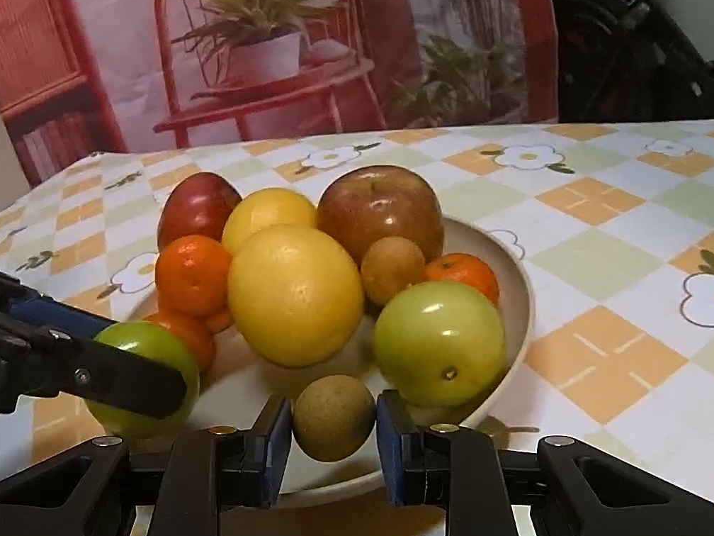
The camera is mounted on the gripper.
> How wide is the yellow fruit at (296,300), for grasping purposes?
5.3 centimetres.
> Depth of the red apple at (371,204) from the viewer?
23.7 centimetres.
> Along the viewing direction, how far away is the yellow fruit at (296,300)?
20.2 centimetres.
